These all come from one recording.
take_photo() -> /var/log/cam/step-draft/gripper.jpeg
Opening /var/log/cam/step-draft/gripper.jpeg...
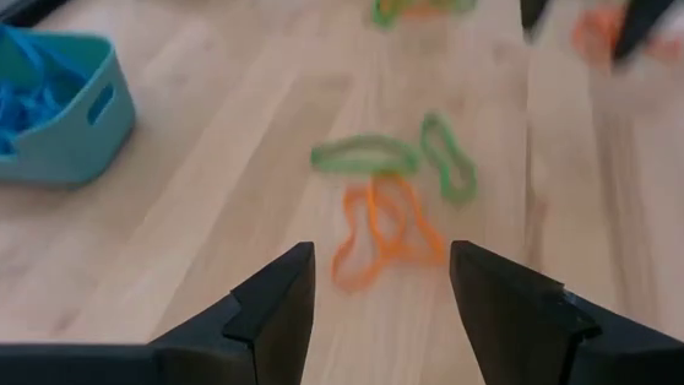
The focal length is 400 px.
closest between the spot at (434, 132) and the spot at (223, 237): spot at (223, 237)
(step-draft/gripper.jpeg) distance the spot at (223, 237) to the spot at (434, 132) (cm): 16.5
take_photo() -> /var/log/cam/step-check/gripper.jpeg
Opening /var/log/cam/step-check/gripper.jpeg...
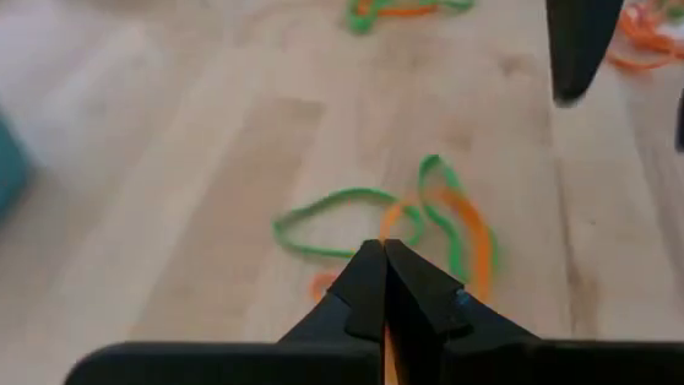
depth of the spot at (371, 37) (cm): 30.1
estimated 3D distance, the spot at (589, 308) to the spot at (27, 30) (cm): 43.5
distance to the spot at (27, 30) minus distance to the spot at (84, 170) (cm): 9.4
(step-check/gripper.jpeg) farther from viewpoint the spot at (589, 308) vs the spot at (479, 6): spot at (479, 6)
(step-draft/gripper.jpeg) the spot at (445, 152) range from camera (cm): 27.9
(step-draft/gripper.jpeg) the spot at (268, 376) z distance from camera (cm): 6.7
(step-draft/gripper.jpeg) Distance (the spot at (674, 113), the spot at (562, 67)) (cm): 8.8
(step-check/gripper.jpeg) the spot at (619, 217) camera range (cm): 19.9
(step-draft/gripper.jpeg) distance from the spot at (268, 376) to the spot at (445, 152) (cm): 23.6
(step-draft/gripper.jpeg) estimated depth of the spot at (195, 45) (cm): 37.6
